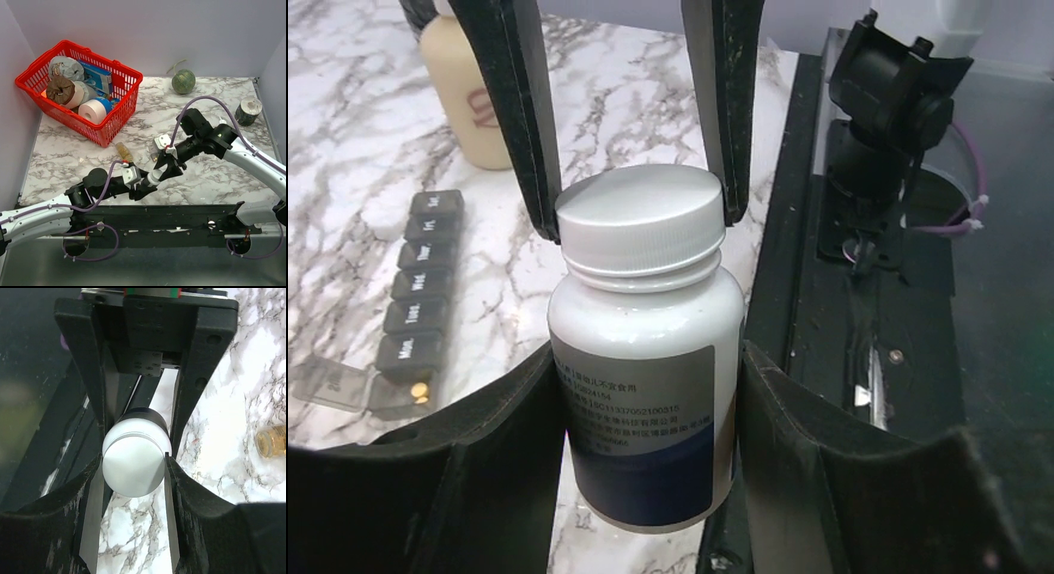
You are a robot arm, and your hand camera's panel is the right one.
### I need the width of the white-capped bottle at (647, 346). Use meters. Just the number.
0.044

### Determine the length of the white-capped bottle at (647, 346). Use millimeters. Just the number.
98

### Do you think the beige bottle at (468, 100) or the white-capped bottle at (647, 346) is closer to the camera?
white-capped bottle

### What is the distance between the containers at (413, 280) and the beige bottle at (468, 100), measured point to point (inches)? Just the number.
6.2

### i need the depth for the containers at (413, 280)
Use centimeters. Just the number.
34.5

